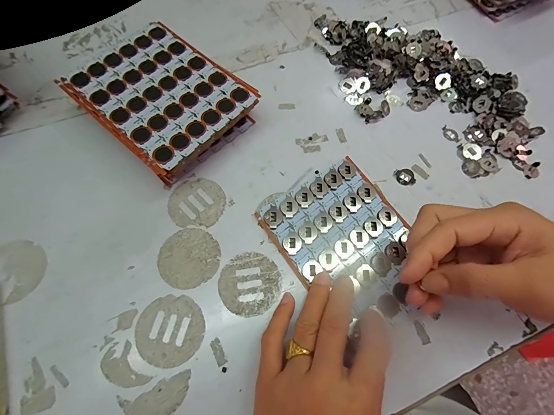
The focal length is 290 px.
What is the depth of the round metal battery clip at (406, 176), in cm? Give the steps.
Endpoints: (394, 175), (414, 175)
Physical span ≈ 2.1 cm
Apparent span = 414 − 394 = 20 px
Distance from the camera = focal length × physical span ÷ apparent span = 290 × 2.1 ÷ 20 = 30.4 cm
